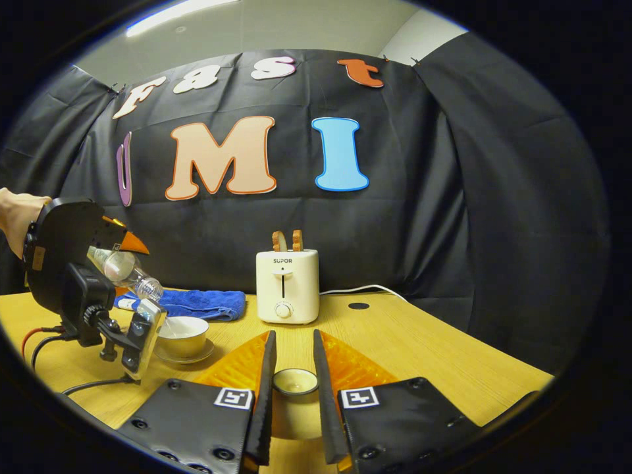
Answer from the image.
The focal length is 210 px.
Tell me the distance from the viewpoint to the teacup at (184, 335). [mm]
About 223 millimeters
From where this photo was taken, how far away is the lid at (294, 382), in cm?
About 9.7 centimeters
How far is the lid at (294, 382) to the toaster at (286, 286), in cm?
About 31.4 centimeters
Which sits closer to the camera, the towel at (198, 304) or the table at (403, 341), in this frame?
The table
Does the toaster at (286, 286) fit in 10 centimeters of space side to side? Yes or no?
No
